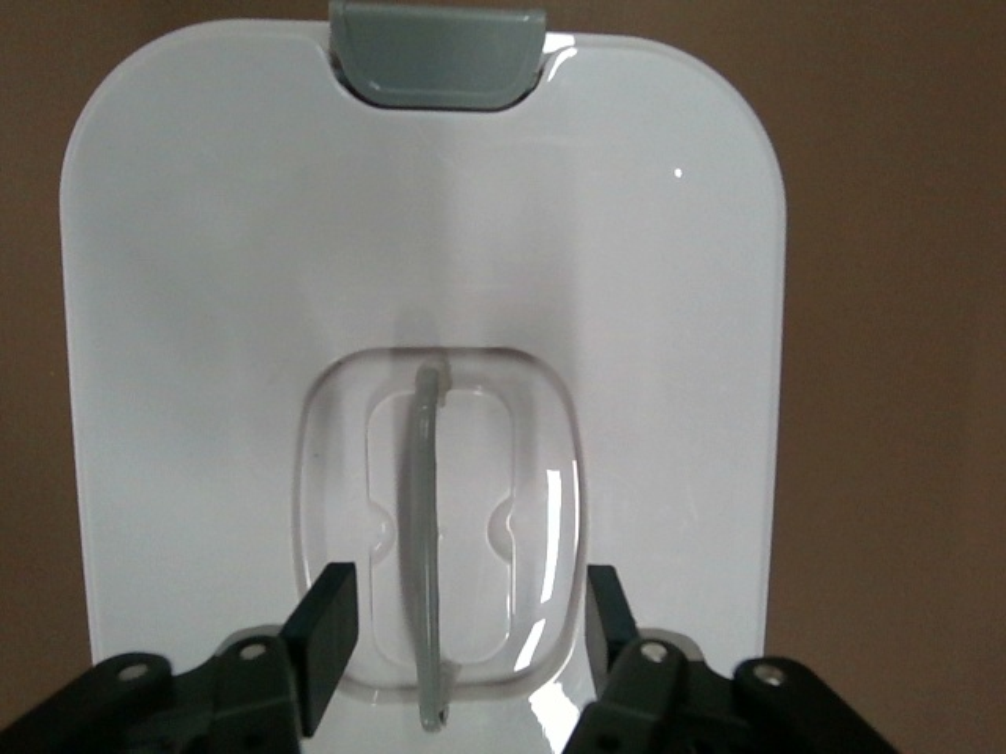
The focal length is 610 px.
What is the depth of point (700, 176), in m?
0.195
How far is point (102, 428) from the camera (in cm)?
19.0
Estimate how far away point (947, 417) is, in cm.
38.4
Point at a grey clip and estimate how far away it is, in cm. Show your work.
Position in the image: (403, 55)
Edge pixels: (333, 52), (538, 62)
Size in pixels = √((538 - 333)² + (62 - 52)²) = 205 px
Actual size ≈ 6.1 cm
Depth = focal length · actual size / size in pixels = 610 · 6.1 / 205 = 18.2 cm
